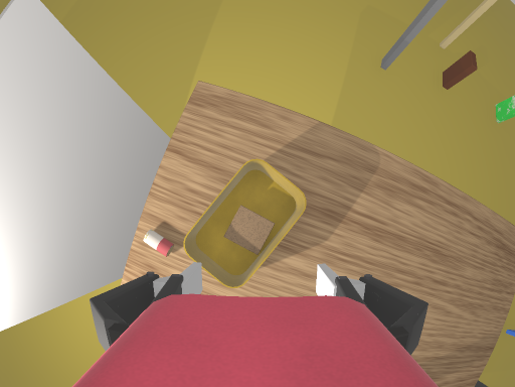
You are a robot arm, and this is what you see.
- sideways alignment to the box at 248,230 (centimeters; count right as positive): -1.7
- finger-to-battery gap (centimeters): 29.7
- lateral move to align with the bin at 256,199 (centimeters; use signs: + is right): -0.5
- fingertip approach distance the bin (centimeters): 27.7
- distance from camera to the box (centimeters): 39.6
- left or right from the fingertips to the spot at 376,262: right
